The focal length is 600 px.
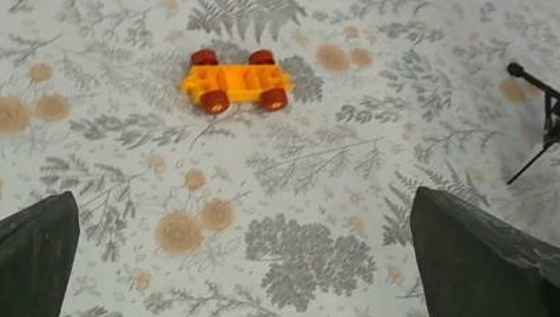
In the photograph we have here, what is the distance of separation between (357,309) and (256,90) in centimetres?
22.8

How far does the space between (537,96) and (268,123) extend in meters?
0.403

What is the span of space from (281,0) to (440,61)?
0.219 meters

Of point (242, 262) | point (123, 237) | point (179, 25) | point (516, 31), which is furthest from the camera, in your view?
point (516, 31)

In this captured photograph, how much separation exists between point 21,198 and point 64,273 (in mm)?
367

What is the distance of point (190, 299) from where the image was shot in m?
0.491

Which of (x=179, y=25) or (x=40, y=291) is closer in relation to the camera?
(x=40, y=291)

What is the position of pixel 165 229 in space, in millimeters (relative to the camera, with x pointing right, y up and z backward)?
(-99, -60, -510)

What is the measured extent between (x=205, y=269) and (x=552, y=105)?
0.516m

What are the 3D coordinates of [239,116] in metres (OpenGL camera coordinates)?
(-0.041, 0.042, -0.596)

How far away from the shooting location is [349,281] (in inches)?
21.90

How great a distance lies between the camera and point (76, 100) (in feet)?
1.752

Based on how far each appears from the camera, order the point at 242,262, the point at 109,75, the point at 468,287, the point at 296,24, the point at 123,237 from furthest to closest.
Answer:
the point at 296,24 > the point at 109,75 > the point at 242,262 > the point at 123,237 > the point at 468,287

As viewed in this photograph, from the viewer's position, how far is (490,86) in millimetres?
768

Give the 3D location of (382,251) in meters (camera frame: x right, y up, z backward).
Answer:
(0.098, -0.089, -0.587)

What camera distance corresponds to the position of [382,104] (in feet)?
2.232

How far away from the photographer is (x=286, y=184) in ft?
1.900

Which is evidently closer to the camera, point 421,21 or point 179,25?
point 179,25

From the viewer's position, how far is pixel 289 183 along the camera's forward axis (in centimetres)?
58.2

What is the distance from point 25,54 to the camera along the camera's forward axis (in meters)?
0.535

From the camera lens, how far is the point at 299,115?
625 millimetres

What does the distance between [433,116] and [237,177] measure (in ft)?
0.884
